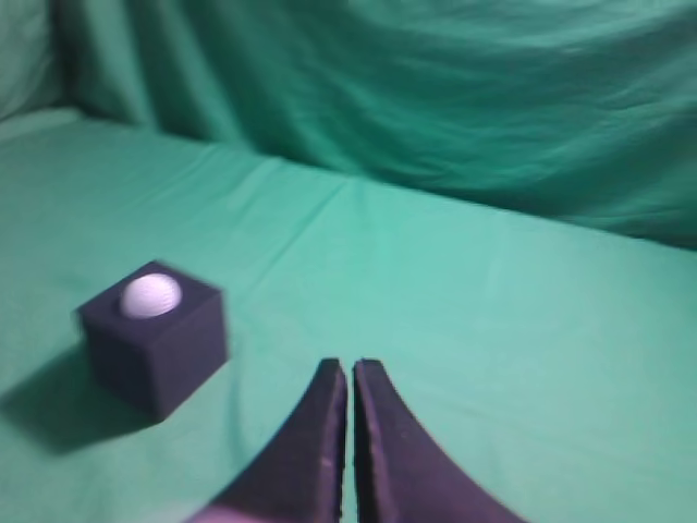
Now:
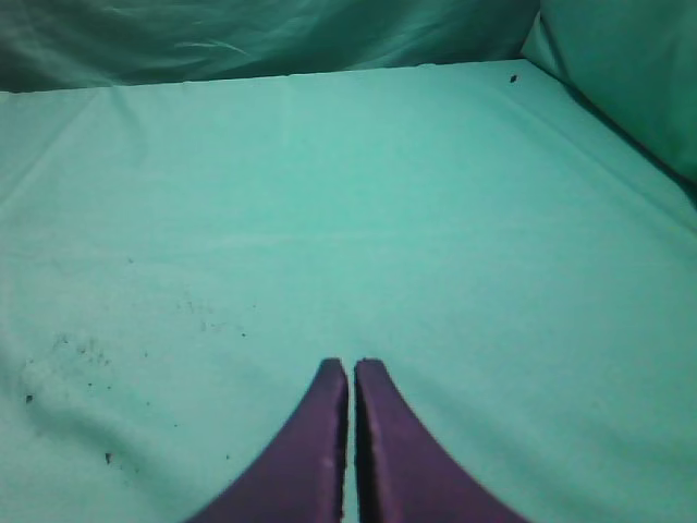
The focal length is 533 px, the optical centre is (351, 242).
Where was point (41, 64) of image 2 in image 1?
[311, 143]
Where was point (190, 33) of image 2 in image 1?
[434, 152]
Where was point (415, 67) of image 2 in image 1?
[634, 239]
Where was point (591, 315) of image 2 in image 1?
out of view
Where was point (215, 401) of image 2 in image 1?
out of view
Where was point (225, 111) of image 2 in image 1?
[445, 237]
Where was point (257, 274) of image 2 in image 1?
[441, 429]
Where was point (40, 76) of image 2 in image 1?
[306, 151]
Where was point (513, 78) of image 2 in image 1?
out of view
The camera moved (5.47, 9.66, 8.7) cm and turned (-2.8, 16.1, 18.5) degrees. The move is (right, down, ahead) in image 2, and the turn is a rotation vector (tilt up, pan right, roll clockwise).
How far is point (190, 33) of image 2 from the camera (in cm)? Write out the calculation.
Same point in image 1: (434, 152)
Lens distortion: small
With the camera's turn undone = (434, 152) rotated by (2.8, -16.1, -18.5) degrees = (248, 127)
Parallax in y = 127 - 33 = 94 px
Pixels from centre = 127 - 242 = -115 px
Depth = (focal length · move down - pixels from centre · move ahead) / parallax = (533 · 9.66 - (-115) · 8.7) / 94 = (5148.78 - (-1000.5)) / 94 = 6149.28 / 94 = 65.4 cm
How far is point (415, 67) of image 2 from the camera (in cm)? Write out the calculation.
Same point in image 1: (634, 239)
Lens distortion: small
With the camera's turn undone = (634, 239) rotated by (2.8, -16.1, -18.5) degrees = (448, 156)
Parallax in y = 156 - 67 = 89 px
Pixels from centre = 156 - 242 = -86 px
Depth = (focal length · move down - pixels from centre · move ahead) / parallax = (533 · 9.66 - (-86) · 8.7) / 89 = (5148.78 - (-748.2)) / 89 = 5896.98 / 89 = 66.3 cm
